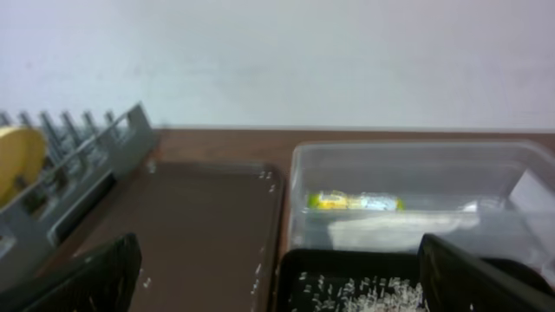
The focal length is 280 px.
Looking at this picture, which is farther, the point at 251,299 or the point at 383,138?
the point at 383,138

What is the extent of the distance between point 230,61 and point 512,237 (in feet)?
1.76

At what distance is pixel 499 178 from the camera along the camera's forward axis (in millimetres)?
388

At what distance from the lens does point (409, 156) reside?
38.8 cm

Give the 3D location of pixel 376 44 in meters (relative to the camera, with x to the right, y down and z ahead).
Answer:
(0.192, -0.208, 0.528)

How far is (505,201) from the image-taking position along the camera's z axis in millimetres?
398

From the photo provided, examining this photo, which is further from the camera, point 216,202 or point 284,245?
point 216,202

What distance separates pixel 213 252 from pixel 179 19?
1.487 feet

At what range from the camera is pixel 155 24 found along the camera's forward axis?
0.57 metres

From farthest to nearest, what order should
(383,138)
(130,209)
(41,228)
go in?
(383,138), (130,209), (41,228)

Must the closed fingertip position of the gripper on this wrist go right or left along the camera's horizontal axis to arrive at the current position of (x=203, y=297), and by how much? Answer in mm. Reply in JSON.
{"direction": "left", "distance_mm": 84}

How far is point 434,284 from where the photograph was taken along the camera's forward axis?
0.281 feet

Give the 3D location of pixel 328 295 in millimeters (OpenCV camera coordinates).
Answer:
(61, 161, 320)

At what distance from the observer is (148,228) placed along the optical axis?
16.68 inches

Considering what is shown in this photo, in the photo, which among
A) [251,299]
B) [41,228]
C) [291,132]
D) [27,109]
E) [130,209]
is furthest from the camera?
[27,109]

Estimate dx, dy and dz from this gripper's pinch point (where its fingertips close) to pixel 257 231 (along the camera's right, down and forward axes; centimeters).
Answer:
(-2.6, 7.6, 31.1)

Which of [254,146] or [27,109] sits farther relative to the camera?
[27,109]

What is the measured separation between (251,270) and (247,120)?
381 mm

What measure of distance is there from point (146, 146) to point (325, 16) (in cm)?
44.8

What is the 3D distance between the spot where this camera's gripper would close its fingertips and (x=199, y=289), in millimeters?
289

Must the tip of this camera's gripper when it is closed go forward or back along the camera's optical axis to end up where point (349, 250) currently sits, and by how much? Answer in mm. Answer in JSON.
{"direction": "forward", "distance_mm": 245}

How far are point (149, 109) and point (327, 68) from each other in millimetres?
431

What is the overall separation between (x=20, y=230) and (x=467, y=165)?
0.60 meters

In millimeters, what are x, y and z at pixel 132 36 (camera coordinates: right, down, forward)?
(-302, -250, 591)

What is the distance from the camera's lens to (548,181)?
0.34 metres

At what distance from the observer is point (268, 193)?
18.59 inches

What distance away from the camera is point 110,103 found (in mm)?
689
